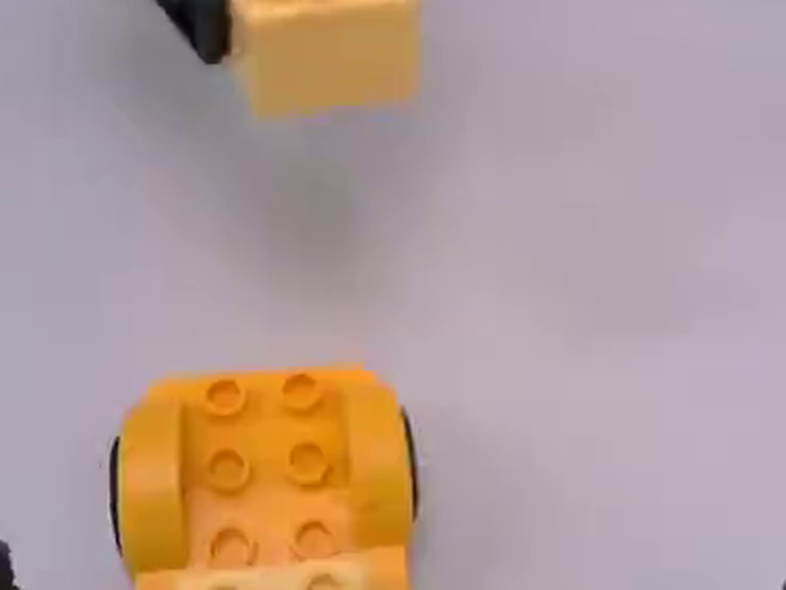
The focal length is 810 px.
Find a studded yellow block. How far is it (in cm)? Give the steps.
Location: (325, 13)
Opposite edges: (233, 27), (418, 8)
Apparent span = √((418 - 233)² + (27 - 8)²) = 186 px
Physical span ≈ 3.3 cm
Distance from the camera = focal length × physical span / apparent span = 810 × 3.3 / 186 = 14.4 cm
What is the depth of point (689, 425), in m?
0.208
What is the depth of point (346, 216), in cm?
23.5
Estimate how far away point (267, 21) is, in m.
0.135
